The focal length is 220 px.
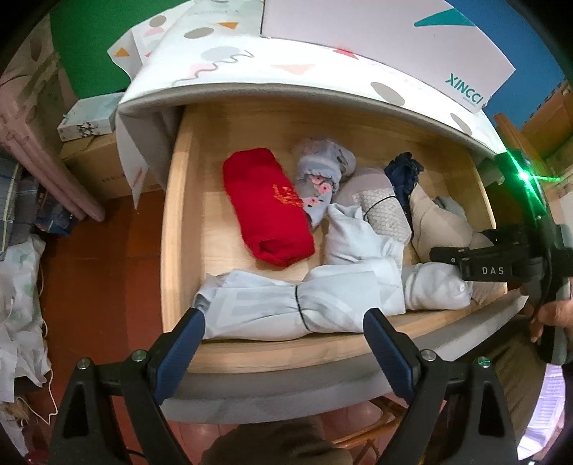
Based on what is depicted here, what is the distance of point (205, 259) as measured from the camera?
0.208 meters

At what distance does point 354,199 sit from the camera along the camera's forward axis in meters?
0.221

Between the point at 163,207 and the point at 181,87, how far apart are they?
502 mm

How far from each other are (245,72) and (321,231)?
0.171 m

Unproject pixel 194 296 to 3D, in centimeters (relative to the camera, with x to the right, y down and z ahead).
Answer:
(-7.0, 3.9, 16.1)

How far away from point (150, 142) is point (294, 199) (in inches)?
5.52

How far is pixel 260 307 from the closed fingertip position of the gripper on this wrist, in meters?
0.028

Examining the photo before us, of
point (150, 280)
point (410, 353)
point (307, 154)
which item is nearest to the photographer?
point (410, 353)

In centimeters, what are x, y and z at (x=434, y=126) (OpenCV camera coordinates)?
(12.8, -10.3, 13.3)

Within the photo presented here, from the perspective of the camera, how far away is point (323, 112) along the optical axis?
0.269 m

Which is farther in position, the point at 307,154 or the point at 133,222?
the point at 133,222

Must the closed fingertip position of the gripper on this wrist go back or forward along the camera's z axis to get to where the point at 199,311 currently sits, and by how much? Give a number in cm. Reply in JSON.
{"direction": "back", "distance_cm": 3.1}

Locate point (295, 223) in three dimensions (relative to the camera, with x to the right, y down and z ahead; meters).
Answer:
(0.010, -0.019, 0.186)

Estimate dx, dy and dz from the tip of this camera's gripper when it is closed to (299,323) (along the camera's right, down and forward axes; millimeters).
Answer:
(11, 21, 20)

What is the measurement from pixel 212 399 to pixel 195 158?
20.0 centimetres

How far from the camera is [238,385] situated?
0.106 meters

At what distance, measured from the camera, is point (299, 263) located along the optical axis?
222mm

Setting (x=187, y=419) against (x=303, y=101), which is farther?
(x=303, y=101)

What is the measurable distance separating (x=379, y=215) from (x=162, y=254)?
7.89 inches

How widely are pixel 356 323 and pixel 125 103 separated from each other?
0.222m

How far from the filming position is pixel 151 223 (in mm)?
510

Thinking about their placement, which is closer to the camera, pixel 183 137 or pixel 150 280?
pixel 183 137

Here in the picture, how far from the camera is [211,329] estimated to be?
0.485 ft

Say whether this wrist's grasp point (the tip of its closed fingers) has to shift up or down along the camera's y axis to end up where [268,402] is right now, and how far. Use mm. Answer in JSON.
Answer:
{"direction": "down", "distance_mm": 44}

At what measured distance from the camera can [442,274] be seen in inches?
6.63

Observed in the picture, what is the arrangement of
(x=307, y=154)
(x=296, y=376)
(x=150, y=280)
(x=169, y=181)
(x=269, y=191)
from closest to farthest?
(x=296, y=376) → (x=169, y=181) → (x=269, y=191) → (x=307, y=154) → (x=150, y=280)

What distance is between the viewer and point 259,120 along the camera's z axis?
264 mm
